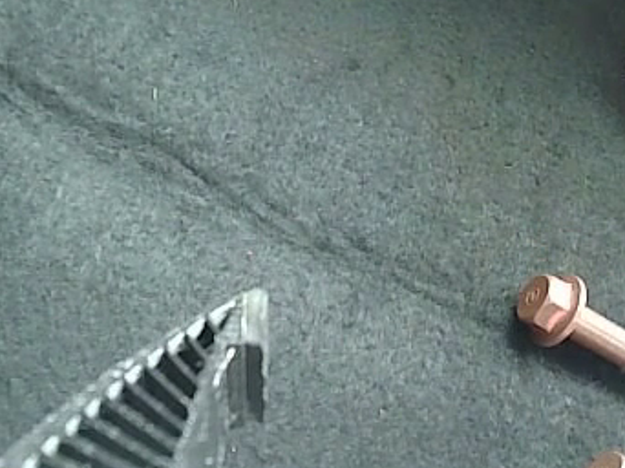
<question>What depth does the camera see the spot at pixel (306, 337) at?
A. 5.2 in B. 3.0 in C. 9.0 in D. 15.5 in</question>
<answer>C</answer>
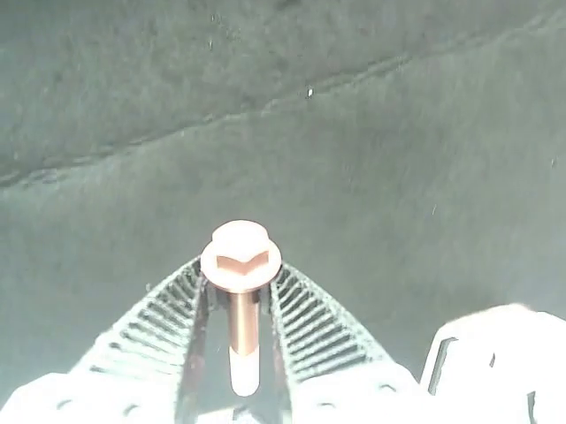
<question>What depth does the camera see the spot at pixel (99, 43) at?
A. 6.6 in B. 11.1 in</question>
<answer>B</answer>
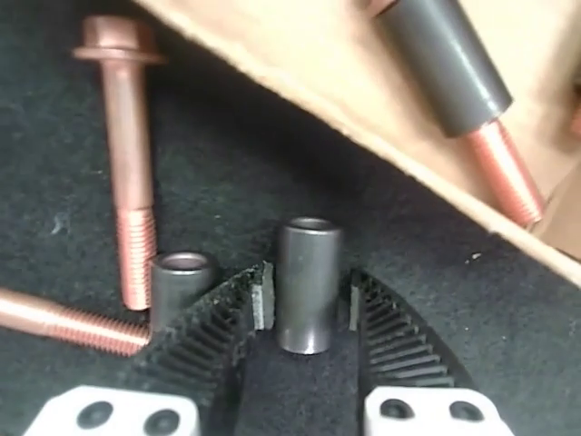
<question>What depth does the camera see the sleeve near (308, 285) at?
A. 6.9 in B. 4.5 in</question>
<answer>B</answer>
